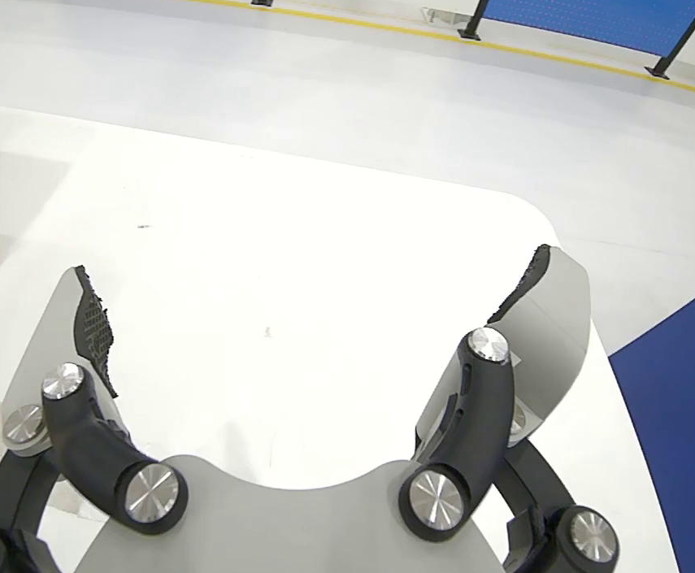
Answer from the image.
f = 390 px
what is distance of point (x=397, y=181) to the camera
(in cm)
Point (x=397, y=181) sits about 45.3 cm away.
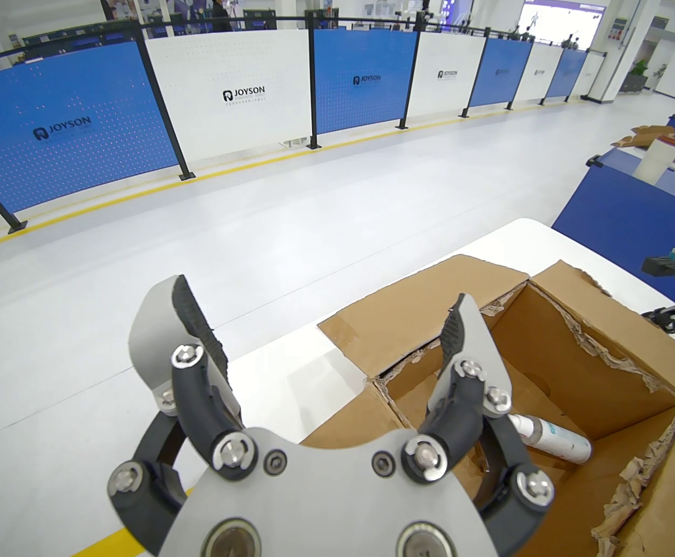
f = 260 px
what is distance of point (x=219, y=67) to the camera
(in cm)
Point (x=219, y=67) sits about 200.8 cm away.
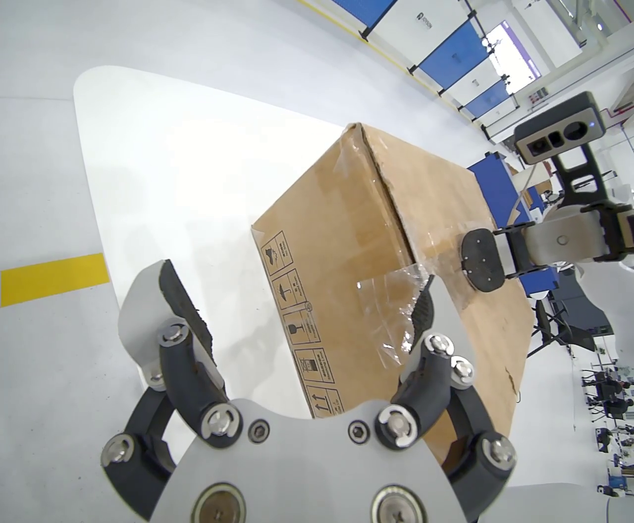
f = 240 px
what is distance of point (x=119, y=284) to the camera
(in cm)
Point (x=119, y=284) sits about 17.9 cm away.
